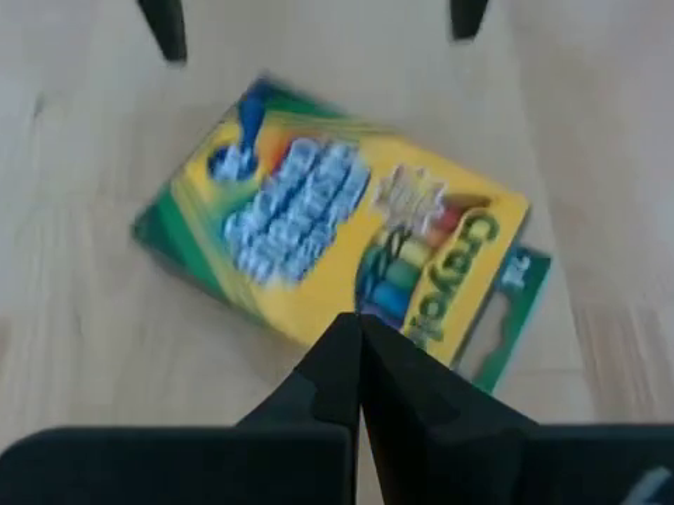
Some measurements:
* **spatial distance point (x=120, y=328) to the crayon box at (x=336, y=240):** 7.9 centimetres
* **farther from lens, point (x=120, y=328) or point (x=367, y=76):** Point (x=367, y=76)
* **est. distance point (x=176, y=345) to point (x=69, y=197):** 7.5 centimetres
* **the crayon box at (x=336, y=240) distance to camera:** 13.7 centimetres
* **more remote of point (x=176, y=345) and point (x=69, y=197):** Point (x=69, y=197)
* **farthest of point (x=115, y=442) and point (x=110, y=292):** Point (x=110, y=292)
